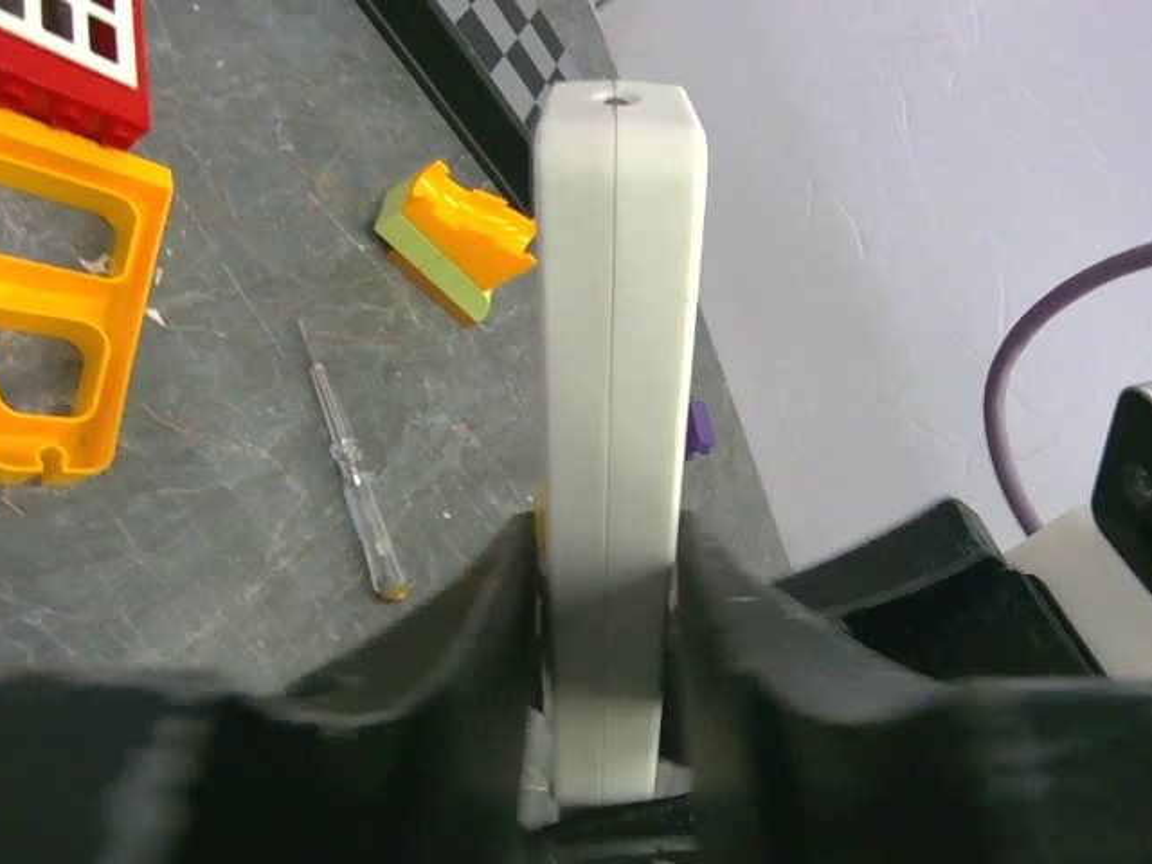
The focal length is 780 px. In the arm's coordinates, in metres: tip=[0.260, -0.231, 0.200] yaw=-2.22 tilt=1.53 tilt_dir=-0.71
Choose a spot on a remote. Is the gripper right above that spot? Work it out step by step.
Remote: at (618, 360)
Where the gripper would land: (104, 700)
Gap right in the image ≈ -0.047 m, ignoring height (the point only appears right of the landing spot because of the viewpoint)
Gap up in the image ≈ -0.006 m, ignoring height (the point only appears above the landing spot because of the viewpoint)
Image right, in the arm's axes = (cos(yaw), sin(yaw)) = (cos(-2.22), sin(-2.22)) = (-0.605, -0.797)
Image up, in the arm's axes = (-sin(yaw), cos(yaw)) = (0.797, -0.605)
Move = gap right * image right + gap up * image up = -0.047 * (-0.605, -0.797) + (-0.006) * (0.797, -0.605) = (0.024, 0.041) m
Target = tip + move = (0.260, -0.231) + (0.024, 0.041) = (0.284, -0.190) m
Distance to move = sqrt(0.024^2 + 0.041^2) = 0.048 m
Lined up (within 0.02 m)? 0.048 >= 0.02, so no
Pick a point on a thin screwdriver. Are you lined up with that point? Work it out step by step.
Thin screwdriver: at (353, 486)
Where the gripper would land: (104, 700)
Gap right in the image ≈ 0.067 m
Gap up in the image ≈ 0.109 m
Image right, in the arm's axes = (cos(yaw), sin(yaw)) = (cos(-2.22), sin(-2.22)) = (-0.605, -0.797)
Image up, in the arm's axes = (-sin(yaw), cos(yaw)) = (0.797, -0.605)
Move = gap right * image right + gap up * image up = 0.067 * (-0.605, -0.797) + 0.109 * (0.797, -0.605) = (0.046, -0.119) m
Target = tip + move = (0.260, -0.231) + (0.046, -0.119) = (0.306, -0.350) m
Distance to move = sqrt(0.046^2 + (-0.119)^2) = 0.128 m
Lined up (within 0.02 m)? 0.128 >= 0.02, so no
